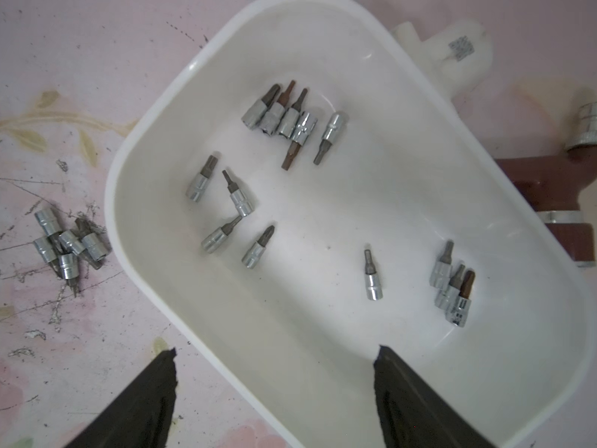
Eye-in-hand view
Query: side-to-side offset of the brown pipe fitting at pixel <550, 179> from fingertips
(a) 17.7 centimetres left (b) 17.7 centimetres right
Result: b
Query: How much does the wrist need to advance for the fingertips to be even with the brown pipe fitting at pixel <550, 179>?
(a) 9.3 centimetres (b) 44.1 centimetres (c) 96.3 centimetres (d) 20.2 centimetres
Result: a
Query: For the hand to aim right at the brown pipe fitting at pixel <550, 179>, up or down according to its camera?
(a) down (b) up
Result: b
